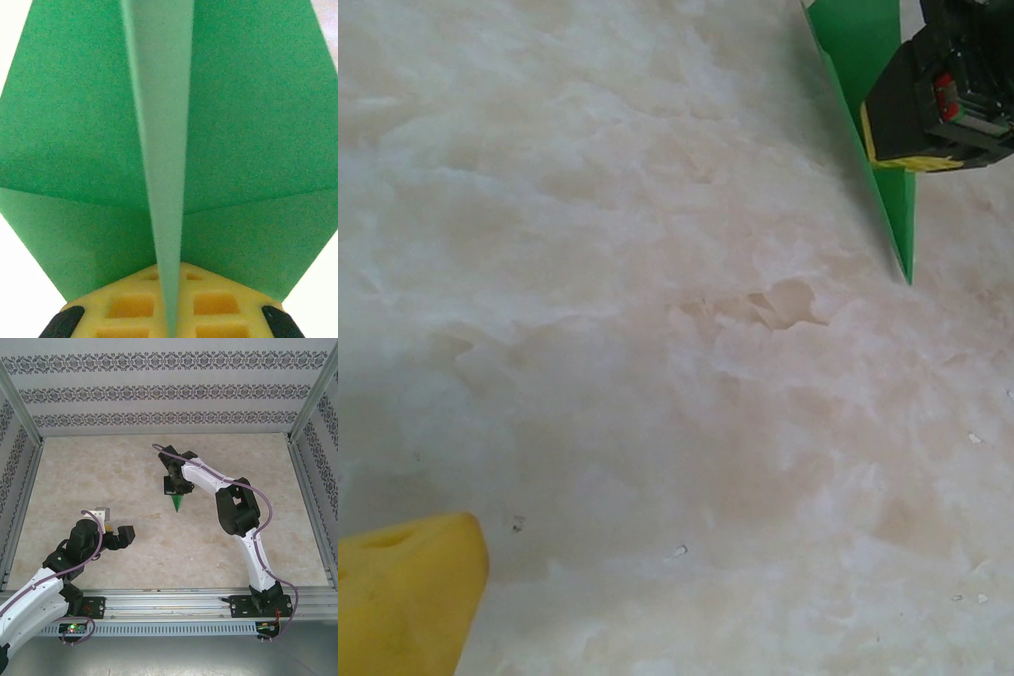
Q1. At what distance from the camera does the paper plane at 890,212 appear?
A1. 12.7 inches.

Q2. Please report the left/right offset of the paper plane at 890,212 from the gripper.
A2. Right 3.0 inches.

